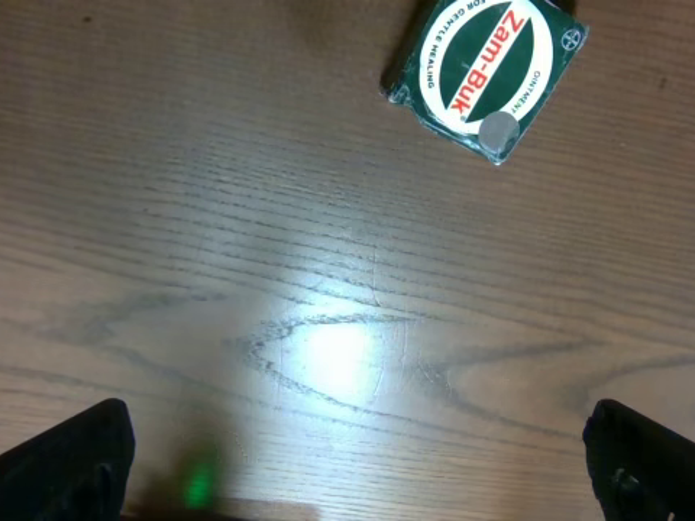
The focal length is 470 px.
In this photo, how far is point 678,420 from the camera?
309 mm

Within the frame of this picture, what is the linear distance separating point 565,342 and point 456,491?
0.459 ft

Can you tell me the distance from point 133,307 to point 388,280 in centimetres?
14.4

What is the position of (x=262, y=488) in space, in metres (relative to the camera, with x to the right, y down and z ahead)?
(-0.060, 0.161, 0.331)

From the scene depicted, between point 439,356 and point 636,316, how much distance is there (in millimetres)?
118

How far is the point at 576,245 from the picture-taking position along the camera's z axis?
0.252m

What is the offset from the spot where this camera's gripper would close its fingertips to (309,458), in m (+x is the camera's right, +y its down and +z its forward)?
(-0.027, 0.100, 0.224)

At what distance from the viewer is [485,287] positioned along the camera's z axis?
263 mm

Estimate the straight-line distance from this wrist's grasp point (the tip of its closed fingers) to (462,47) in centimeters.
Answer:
15.6

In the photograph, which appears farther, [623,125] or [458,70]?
[623,125]

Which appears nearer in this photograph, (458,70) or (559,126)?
(458,70)

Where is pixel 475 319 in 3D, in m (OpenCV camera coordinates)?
(0.074, 0.034, 0.272)

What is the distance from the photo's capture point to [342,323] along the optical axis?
272 mm

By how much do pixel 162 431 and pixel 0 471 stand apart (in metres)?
0.265

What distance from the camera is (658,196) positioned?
0.241 meters

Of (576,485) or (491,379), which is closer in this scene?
(491,379)

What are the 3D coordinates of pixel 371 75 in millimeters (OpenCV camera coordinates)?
(11, -84, 215)

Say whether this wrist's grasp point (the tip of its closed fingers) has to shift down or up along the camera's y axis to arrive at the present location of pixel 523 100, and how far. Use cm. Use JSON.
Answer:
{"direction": "up", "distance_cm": 10.1}

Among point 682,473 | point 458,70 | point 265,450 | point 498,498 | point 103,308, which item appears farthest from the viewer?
point 498,498

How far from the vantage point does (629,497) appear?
0.081m

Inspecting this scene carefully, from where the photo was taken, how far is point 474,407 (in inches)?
11.86

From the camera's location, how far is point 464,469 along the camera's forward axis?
326 millimetres

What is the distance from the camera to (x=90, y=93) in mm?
216

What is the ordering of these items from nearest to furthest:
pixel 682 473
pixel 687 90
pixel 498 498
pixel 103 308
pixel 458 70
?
pixel 682 473
pixel 458 70
pixel 687 90
pixel 103 308
pixel 498 498

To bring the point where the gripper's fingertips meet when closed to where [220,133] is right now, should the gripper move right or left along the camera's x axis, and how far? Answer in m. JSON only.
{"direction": "left", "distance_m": 0.061}

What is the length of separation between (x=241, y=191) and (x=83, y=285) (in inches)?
4.17

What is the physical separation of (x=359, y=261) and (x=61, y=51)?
0.169 meters
